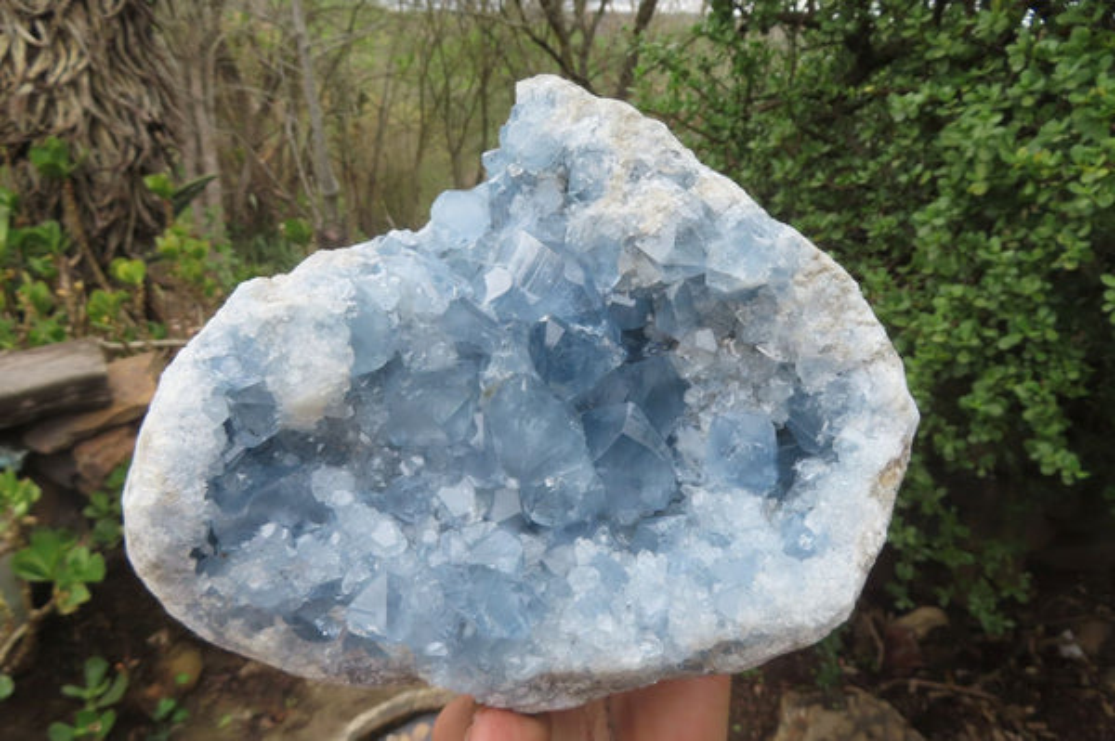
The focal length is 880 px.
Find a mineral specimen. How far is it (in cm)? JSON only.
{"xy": [532, 433], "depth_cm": 21.7}
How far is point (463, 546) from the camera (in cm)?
21.6
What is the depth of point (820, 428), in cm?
23.6
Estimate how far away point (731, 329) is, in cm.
24.3
